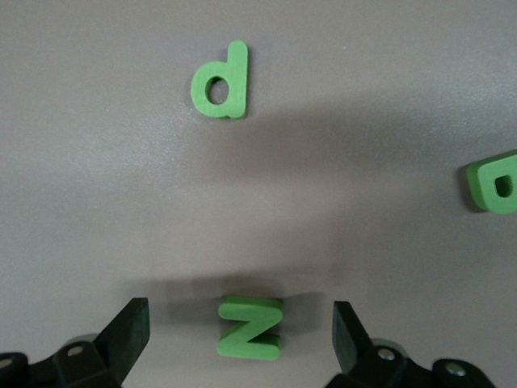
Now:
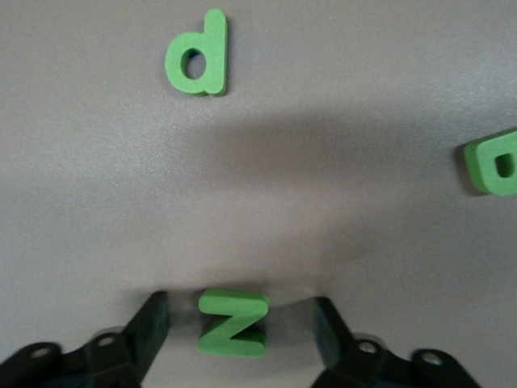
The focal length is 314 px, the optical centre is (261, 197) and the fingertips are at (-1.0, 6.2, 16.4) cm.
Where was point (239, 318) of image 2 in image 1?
[256, 324]
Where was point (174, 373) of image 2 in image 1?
[194, 373]
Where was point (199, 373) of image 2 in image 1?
[217, 372]
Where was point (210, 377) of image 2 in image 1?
[228, 376]
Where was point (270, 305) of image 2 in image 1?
[284, 311]
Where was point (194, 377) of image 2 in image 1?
[212, 376]
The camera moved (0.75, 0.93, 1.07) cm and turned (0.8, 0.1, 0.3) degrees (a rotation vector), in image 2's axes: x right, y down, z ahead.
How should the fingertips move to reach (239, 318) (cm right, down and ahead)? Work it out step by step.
In image 1: (256, 324)
Lens distortion: small
With the camera's turn undone = (256, 324) rotated by (-0.8, -0.1, -0.3) degrees = (256, 329)
Parallax in x = 256 - 239 = 17 px
Pixels from centre = 256 - 261 = -5 px
Depth = (focal length · move right - pixels from centre · move ahead) / parallax = (314 · 0.75 - (-5) · 1.07) / 17 = (235.5 - (-5.35)) / 17 = 240.85 / 17 = 14.2 cm
Right of the camera = (x - centre x) · depth / focal length = (239 - 261) · 14.2 / 314 = -1.0 cm
Down from the camera = (y - centre y) · depth / focal length = (318 - 197) · 14.2 / 314 = 5.5 cm
Offset = (right, down, depth) - fingertips = (-1.0, 5.5, 14.2) - (-1.0, 6.2, 16.4) = (0.0, -0.7, -2.2) cm
Would closing now pinch that exact spot? yes
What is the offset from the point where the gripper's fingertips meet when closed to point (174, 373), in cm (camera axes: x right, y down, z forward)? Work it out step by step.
In image 1: (194, 373)
Lens distortion: small
With the camera's turn undone = (194, 373) rotated by (-0.8, -0.1, -0.3) degrees = (194, 379)
Parallax in x = 194 - 174 = 20 px
Pixels from centre = 194 - 261 = -67 px
Depth = (focal length · move right - pixels from centre · move ahead) / parallax = (314 · 0.75 - (-67) · 1.07) / 20 = (235.5 - (-71.69)) / 20 = 307.19 / 20 = 15.4 cm
Right of the camera = (x - centre x) · depth / focal length = (174 - 261) · 15.4 / 314 = -4.3 cm
Down from the camera = (y - centre y) · depth / focal length = (373 - 197) · 15.4 / 314 = 8.6 cm
Offset = (right, down, depth) - fingertips = (-4.3, 8.6, 15.4) - (-1.0, 6.2, 16.4) = (-3.3, 2.4, -1.0) cm
Would closing now pinch that exact spot? no
